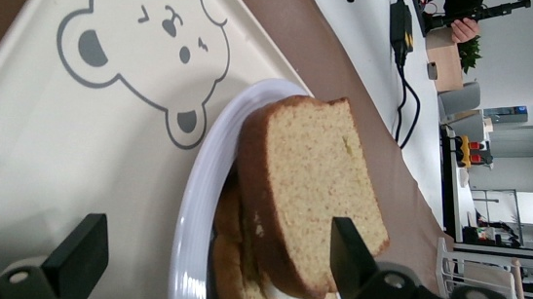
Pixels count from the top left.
**How far the fingers are from the plate near (x=216, y=154)? (in inches) Return JSON.**
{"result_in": 1.6}

**Is 6.4 inches more than the distance from the fingertips to the tray near (x=93, y=105)? Return JSON.**
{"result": true}

